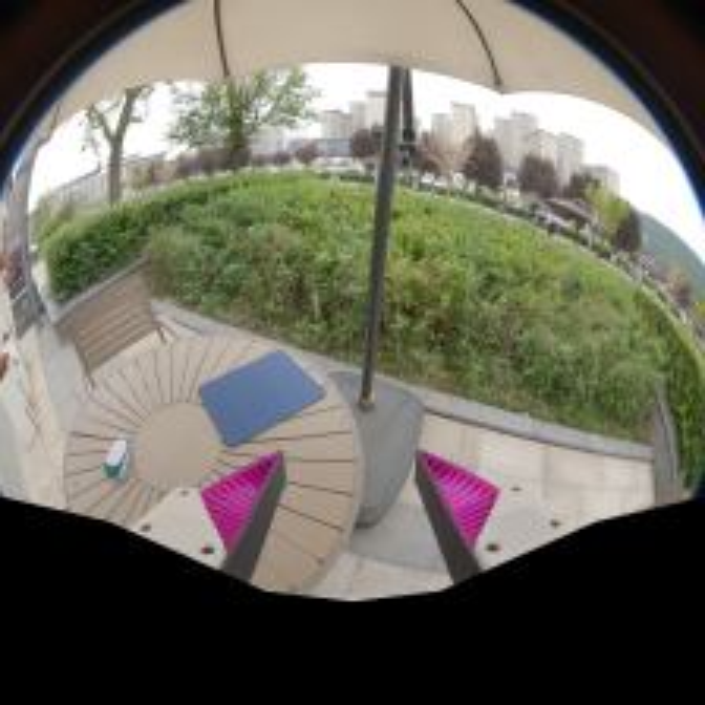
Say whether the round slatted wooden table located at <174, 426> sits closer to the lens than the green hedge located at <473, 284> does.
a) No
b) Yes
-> b
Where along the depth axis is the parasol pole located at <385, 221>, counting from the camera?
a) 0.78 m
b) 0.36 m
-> a
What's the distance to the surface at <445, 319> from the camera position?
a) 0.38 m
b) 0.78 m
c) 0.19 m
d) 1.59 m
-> d
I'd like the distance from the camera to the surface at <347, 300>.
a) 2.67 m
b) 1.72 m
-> b
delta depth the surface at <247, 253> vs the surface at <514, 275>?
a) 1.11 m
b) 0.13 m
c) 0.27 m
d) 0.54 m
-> d
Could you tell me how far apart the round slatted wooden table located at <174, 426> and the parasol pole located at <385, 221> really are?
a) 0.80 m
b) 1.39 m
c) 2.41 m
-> a
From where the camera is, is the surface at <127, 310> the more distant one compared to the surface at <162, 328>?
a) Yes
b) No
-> b
